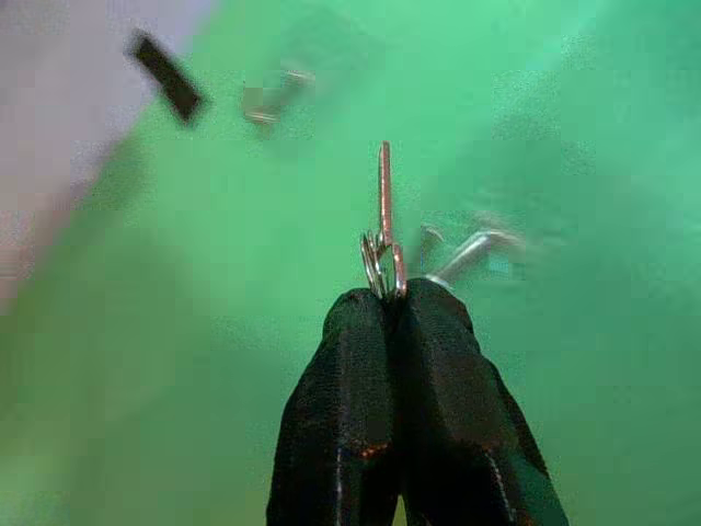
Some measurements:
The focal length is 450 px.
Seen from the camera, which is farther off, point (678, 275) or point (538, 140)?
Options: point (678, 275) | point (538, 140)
point (538, 140)
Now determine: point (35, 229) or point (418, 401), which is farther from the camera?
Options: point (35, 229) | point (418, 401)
point (35, 229)
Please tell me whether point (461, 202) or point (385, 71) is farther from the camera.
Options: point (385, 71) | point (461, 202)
point (385, 71)
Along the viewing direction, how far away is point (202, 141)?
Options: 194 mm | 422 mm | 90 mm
194 mm
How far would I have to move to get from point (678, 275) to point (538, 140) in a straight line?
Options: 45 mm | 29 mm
45 mm
